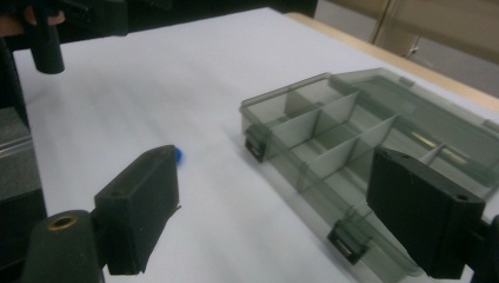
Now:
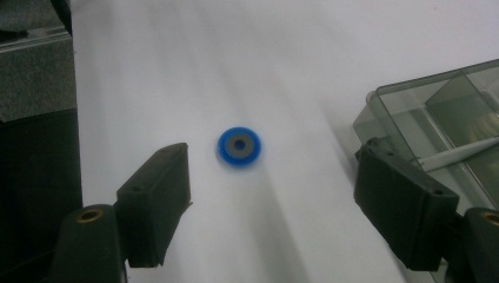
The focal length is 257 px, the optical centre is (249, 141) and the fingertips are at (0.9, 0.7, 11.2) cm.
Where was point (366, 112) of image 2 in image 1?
[244, 120]
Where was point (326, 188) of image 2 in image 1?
[231, 170]
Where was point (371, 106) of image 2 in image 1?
[245, 116]
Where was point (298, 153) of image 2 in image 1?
[209, 155]
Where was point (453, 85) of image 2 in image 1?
[293, 97]
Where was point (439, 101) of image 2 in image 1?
[293, 111]
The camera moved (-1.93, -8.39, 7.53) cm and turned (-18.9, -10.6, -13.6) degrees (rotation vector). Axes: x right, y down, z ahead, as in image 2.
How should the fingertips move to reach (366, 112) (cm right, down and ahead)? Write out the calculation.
Match in image 1: (244, 120)
Lens distortion: small
Corrected for the turn = (244, 120) rotated by (18.9, 10.6, 13.6) degrees = (310, 34)
Parallax in y = 34 - 112 = -78 px
Pixels from centre = 34 - 141 = -107 px
Depth = (focal length * move down - pixels from centre * move ahead) / parallax = (257 * (-8.39) - (-107) * 7.53) / (-78) = (-2156.23 - (-805.71)) / (-78) = -1350.52 / (-78) = 17.3 cm
Right of the camera = (x - centre x) * depth / focal length = (366 - 249) * 17.3 / 257 = 7.9 cm
Down from the camera = (y - centre y) * depth / focal length = (112 - 141) * 17.3 / 257 = -2.0 cm
From the fingertips = (right, down, depth) - fingertips = (7.9, -2.0, 17.3) - (0.9, 0.7, 11.2) = (7.0, -2.7, 6.1) cm
Between the fingers? no
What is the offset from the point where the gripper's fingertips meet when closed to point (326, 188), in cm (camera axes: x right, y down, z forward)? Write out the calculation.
Match in image 1: (231, 170)
Lens distortion: small
Corrected for the turn = (231, 170) rotated by (18.9, 10.6, 13.6) degrees = (283, 85)
Parallax in y = 85 - 188 = -103 px
Pixels from centre = 85 - 141 = -56 px
Depth = (focal length * move down - pixels from centre * move ahead) / parallax = (257 * (-8.39) - (-56) * 7.53) / (-103) = (-2156.23 - (-421.68)) / (-103) = -1734.55 / (-103) = 16.8 cm
Right of the camera = (x - centre x) * depth / focal length = (326 - 249) * 16.8 / 257 = 5.0 cm
Down from the camera = (y - centre y) * depth / focal length = (188 - 141) * 16.8 / 257 = 3.1 cm
From the fingertips = (right, down, depth) - fingertips = (5.0, 3.1, 16.8) - (0.9, 0.7, 11.2) = (4.1, 2.4, 5.6) cm
Between the fingers? no
